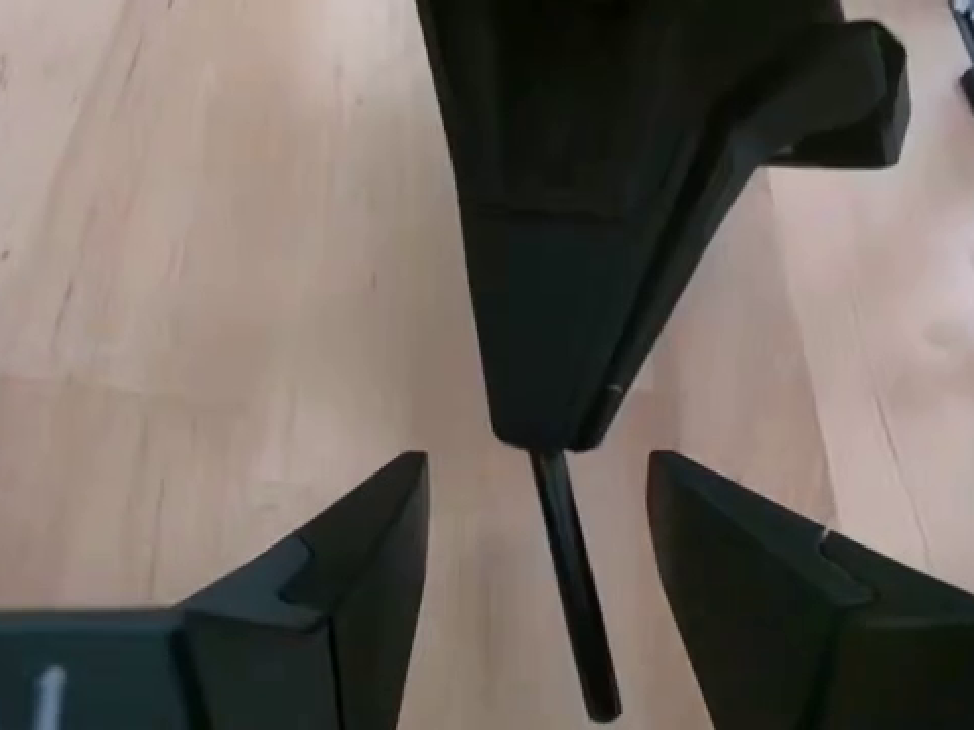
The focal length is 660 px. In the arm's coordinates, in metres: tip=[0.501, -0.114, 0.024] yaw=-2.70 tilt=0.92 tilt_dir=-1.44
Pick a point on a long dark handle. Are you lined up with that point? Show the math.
Long dark handle: at (565, 509)
Spot straight below the gripper: (490, 523)
Offset right in the picture ≈ -0.001 m
Offset up in the picture ≈ -0.006 m (measured in the arm's xy plane; from this camera angle, the point appears above the landing spot)
Picture right, in the arm's axes = (cos(yaw), sin(yaw)) = (cos(-2.70), sin(-2.70)) = (-0.904, -0.427)
Picture up, in the arm's axes = (-sin(yaw), cos(yaw)) = (0.427, -0.904)
Move = offset right × picture right + offset up × picture up = -0.001 × (-0.904, -0.427) + (-0.006) × (0.427, -0.904) = (-0.002, 0.006) m
Goal = tip + move = (0.501, -0.114) + (-0.002, 0.006) = (0.499, -0.108) m
Length of the move = √((-0.002)² + 0.006²) = 0.006 m
Lined up (within 0.02 m)? 0.006 < 0.02, so yes
